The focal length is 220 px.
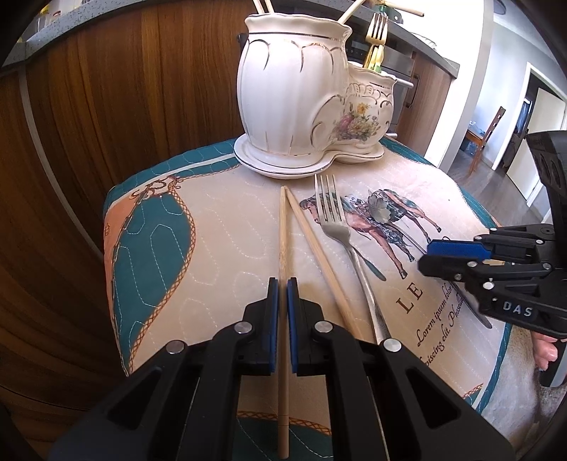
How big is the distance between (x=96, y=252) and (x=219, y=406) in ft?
1.970

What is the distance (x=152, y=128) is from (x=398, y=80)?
0.677 metres

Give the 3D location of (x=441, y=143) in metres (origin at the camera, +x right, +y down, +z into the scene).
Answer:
(0.867, -0.479, 0.865)

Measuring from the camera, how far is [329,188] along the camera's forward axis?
195mm

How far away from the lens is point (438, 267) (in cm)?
13.0

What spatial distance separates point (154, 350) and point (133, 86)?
1.349 ft

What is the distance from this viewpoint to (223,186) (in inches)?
7.51

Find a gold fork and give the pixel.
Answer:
[375,32]

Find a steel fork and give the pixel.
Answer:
[335, 220]

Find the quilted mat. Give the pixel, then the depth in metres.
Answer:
[212, 248], 0.149 metres

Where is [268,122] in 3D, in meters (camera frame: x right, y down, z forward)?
(-0.010, -0.085, 0.154)

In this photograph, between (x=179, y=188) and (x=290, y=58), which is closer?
(x=290, y=58)

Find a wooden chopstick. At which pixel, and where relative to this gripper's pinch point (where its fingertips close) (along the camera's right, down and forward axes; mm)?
[282, 226], offset (2, -39, 32)

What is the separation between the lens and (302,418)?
0.266 ft

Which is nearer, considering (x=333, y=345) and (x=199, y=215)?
(x=333, y=345)

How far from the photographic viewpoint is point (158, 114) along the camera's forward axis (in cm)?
32.4

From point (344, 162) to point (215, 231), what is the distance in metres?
0.168

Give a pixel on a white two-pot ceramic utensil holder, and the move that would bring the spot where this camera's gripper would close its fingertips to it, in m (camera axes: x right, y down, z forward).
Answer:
(305, 96), offset (0.017, -0.130, 0.000)

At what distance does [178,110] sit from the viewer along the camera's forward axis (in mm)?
341

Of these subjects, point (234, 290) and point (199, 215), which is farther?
point (199, 215)

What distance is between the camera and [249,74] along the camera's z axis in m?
0.129

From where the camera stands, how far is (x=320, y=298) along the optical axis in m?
0.131
